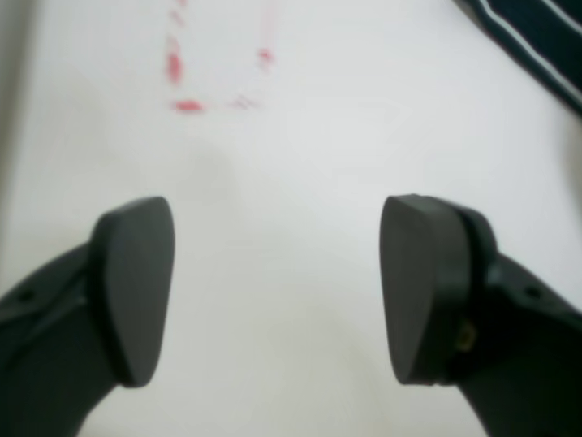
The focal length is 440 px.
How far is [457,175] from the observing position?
0.271 meters

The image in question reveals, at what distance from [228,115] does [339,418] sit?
8.81 inches

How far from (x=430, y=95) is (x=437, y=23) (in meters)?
0.050

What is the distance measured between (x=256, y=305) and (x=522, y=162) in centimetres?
18.5

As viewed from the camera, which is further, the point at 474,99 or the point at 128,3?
the point at 128,3

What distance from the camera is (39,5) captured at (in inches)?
17.49

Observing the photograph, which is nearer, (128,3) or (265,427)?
(265,427)

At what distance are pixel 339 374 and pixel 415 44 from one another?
0.716ft

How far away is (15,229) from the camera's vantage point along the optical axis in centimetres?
38.0

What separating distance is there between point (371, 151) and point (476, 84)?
0.244ft

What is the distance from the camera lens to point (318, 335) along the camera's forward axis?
27.4 cm

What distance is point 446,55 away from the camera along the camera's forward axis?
29.0cm

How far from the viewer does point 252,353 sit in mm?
283

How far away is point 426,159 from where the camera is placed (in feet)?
0.915

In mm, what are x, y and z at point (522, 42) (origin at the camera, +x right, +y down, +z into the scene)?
(140, -106, 275)

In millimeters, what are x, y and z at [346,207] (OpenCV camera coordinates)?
(36, -6, 288)

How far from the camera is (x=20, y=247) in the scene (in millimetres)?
374

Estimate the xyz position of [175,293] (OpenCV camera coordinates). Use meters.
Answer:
(-0.082, 0.054, 0.312)

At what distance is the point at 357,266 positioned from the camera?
0.277 meters

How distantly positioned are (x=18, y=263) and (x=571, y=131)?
41.8 cm

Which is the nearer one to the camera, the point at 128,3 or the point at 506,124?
the point at 506,124
